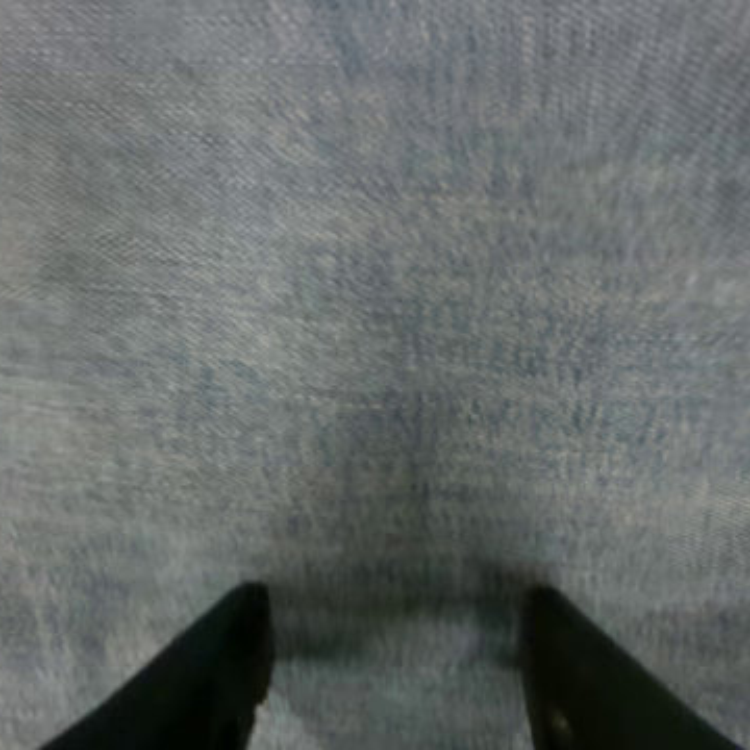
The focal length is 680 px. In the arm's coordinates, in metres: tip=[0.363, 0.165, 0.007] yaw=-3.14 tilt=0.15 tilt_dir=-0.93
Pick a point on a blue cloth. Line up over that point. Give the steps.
Blue cloth: pixel (390, 305)
Where the gripper would land: (403, 562)
Offset right in the image ≈ -0.002 m
Offset up in the image ≈ 0.042 m
Image right, in the arm's axes = (cos(yaw), sin(yaw)) = (cos(-3.14), sin(-3.14)) = (-1.000, -0.002)
Image up, in the arm's axes = (-sin(yaw), cos(yaw)) = (0.002, -1.000)
Move = offset right × image right + offset up × image up = -0.002 × (-1.000, -0.002) + 0.042 × (0.002, -1.000) = (0.002, -0.042) m
New position = tip + move = (0.363, 0.165) + (0.002, -0.042) = (0.365, 0.123) m
Distance to move = √(0.002² + (-0.042)²) = 0.042 m
Lined up before the move (within 0.02 m)? 0.042 ≥ 0.02, so no
